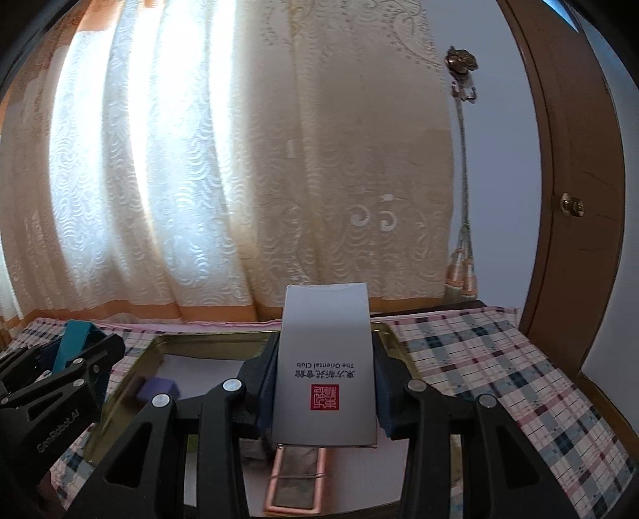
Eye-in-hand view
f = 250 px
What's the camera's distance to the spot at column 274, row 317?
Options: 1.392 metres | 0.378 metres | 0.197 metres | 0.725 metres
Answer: 0.378 metres
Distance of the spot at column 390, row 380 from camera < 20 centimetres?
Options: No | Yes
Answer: Yes
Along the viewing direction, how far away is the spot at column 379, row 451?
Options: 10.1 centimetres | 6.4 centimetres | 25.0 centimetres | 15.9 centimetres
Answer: 15.9 centimetres
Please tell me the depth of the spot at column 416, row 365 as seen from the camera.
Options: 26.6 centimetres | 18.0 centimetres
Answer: 26.6 centimetres
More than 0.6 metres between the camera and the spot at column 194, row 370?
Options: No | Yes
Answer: No
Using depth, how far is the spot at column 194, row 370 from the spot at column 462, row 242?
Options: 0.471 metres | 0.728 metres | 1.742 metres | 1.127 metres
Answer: 0.471 metres
